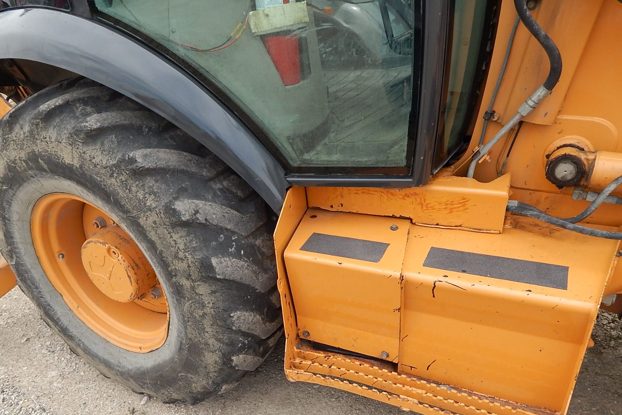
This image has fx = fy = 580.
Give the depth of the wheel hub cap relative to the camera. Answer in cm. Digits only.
209
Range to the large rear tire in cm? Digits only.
177
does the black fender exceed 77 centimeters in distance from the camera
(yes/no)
Yes.
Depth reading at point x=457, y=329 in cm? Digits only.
162
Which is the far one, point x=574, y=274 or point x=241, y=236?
point x=241, y=236
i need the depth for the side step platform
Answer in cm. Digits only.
161
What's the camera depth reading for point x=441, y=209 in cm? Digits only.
165
